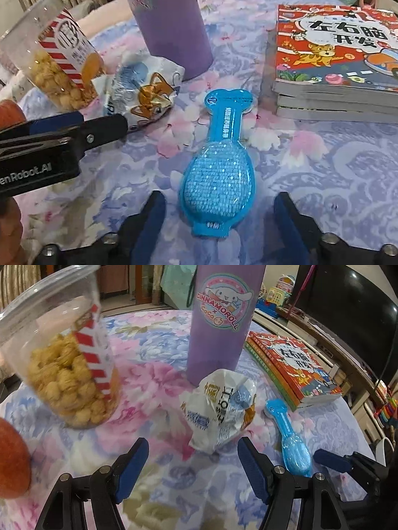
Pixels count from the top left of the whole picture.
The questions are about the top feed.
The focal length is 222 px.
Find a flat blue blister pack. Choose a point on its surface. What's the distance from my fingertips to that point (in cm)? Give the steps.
Where the fingertips would meet: at (220, 198), depth: about 12.9 cm
Flat blue blister pack: at (219, 178), depth: about 12.5 cm
Forward = object depth - fingertip depth = 12.5 - 12.9 = -0.4 cm
Right of the fingertips: about 0.0 cm
Down from the fingertips: about -1.3 cm
Total distance = sqrt(forward^2 + right^2 + down^2) = sqrt((-0.4)^2 + 0.0^2 + (-1.3)^2) = 1.4 cm
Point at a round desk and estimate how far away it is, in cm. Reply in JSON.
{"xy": [394, 178], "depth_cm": 10.5}
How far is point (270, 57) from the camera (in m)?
0.206
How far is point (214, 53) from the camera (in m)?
0.234
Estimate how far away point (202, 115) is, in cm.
17.1
